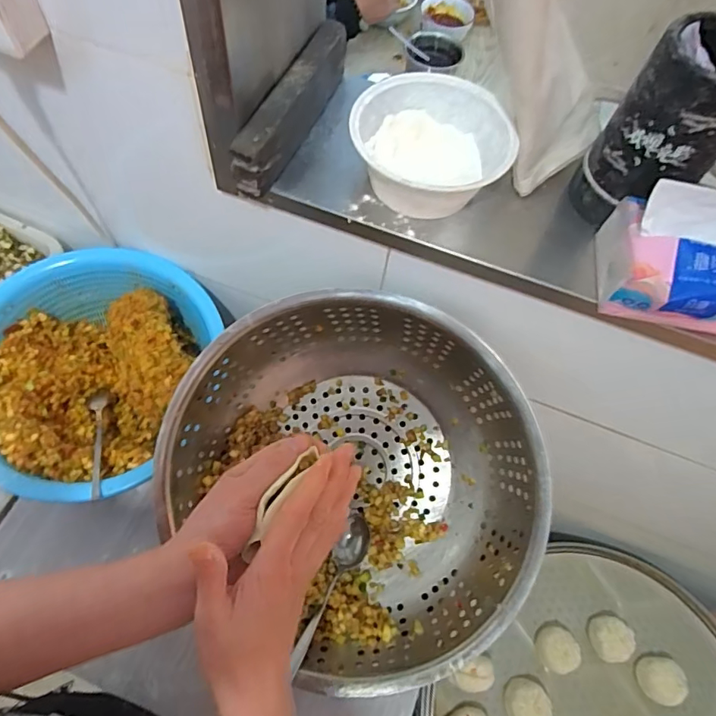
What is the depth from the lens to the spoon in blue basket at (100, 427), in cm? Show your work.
Edges: (101, 392), (91, 499)
True span across the line of sight ~ 13.0 cm
Span in pixels = sqrt((101 - 91)**2 + (499 - 392)**2) = 107 px
Focal length ~ 510 px
Distance from the camera = focal length * true span / span in pixels = 510 * 13.0 / 107 = 62.0 cm
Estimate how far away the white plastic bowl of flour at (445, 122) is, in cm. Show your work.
Edges: (351, 140), (519, 140)
True span across the line of sight ~ 15.2 cm
Span in pixels = 519 - 351 = 168 px
Distance from the camera = focal length * true span / span in pixels = 510 * 15.2 / 168 = 46.1 cm
